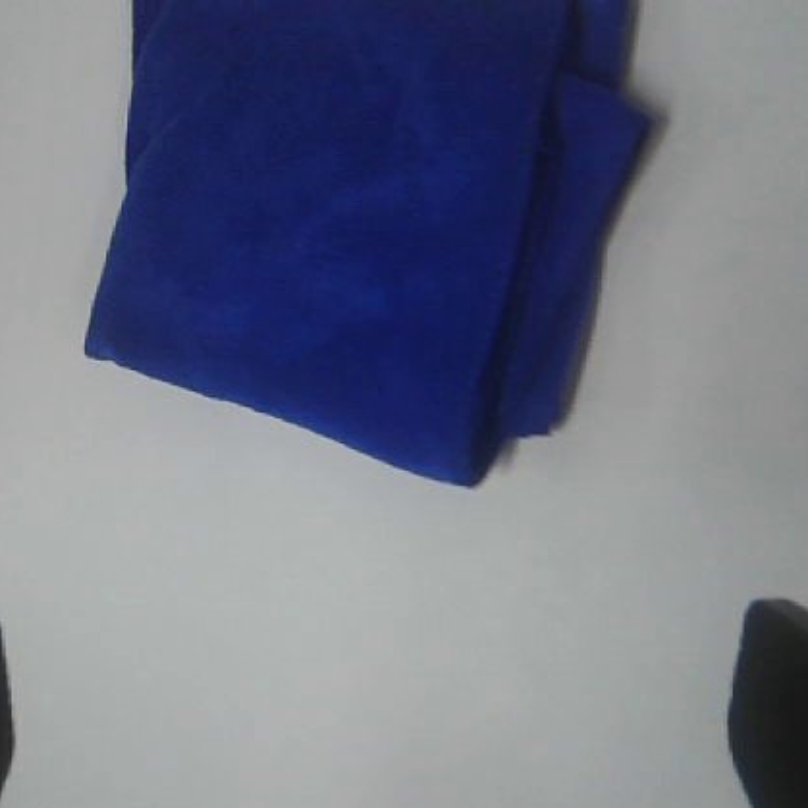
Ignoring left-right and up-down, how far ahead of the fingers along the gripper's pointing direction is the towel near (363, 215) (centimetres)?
22.5 cm forward.
